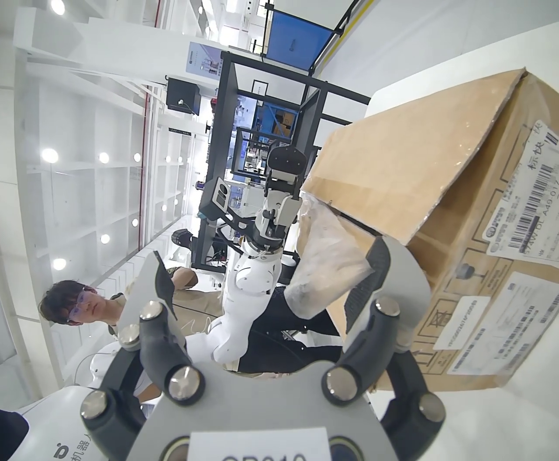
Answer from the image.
distance from camera to point 479,247? Roughly is fine.
13 cm
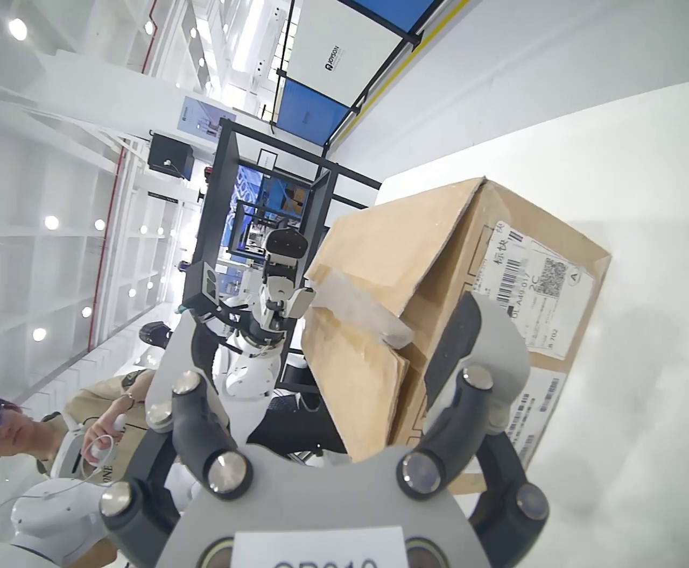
distance from camera to point 162,186? Roughly is fine.
420 cm
